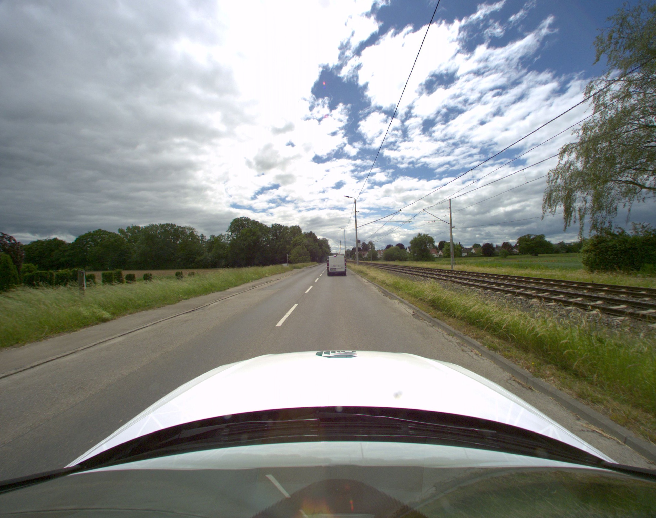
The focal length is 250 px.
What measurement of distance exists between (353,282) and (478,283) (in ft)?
24.8

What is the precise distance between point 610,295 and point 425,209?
22.1m

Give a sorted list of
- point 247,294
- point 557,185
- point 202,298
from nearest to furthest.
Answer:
point 202,298 < point 247,294 < point 557,185

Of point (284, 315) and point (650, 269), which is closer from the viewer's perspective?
point (284, 315)

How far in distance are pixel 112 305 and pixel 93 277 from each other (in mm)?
13852

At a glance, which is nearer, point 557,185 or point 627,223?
point 627,223

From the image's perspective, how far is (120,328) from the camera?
6.43m

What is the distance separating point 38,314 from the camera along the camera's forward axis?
247 inches

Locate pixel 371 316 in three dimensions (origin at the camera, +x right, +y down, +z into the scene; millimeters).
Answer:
(1033, 1567, 6579)

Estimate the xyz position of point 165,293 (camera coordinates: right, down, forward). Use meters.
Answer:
(-7.20, 1.50, 10.55)

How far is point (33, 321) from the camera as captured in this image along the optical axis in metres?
6.11

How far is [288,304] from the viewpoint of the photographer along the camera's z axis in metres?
8.63

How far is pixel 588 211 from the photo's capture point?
18723mm

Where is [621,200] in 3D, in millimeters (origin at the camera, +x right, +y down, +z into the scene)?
(21265, -4100, 18036)

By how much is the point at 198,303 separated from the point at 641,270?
26174 millimetres

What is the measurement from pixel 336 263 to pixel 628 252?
68.6ft

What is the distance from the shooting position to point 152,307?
901cm

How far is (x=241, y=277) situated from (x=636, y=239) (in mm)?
27858

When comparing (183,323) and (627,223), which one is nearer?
(183,323)

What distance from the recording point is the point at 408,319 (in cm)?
631

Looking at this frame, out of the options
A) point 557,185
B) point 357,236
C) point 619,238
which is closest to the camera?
point 619,238

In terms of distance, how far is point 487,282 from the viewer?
1422cm

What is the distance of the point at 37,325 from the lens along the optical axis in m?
5.90
